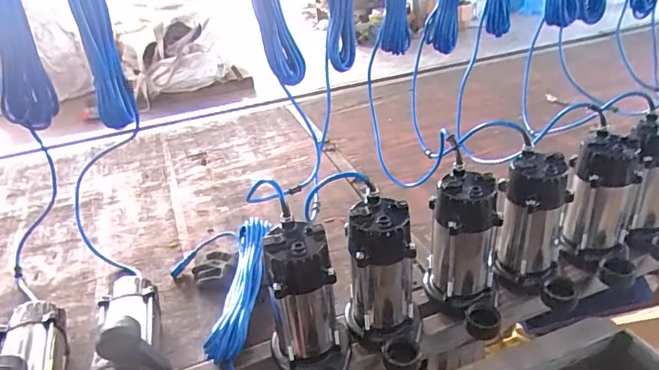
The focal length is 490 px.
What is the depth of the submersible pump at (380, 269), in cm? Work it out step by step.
Opposite edges: (371, 191), (389, 369)
Real span: about 26.7 cm
Span in pixels = sqrt((389 - 371)^2 + (369 - 191)^2) = 179 px
Depth = focal length * real span / span in pixels = 490 * 26.7 / 179 = 73.1 cm
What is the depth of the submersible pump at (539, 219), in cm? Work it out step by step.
Opposite edges: (548, 153), (552, 309)
Real span: about 25.4 cm
Span in pixels = sqrt((552 - 548)^2 + (309 - 153)^2) = 156 px
Depth = focal length * real span / span in pixels = 490 * 25.4 / 156 = 79.8 cm
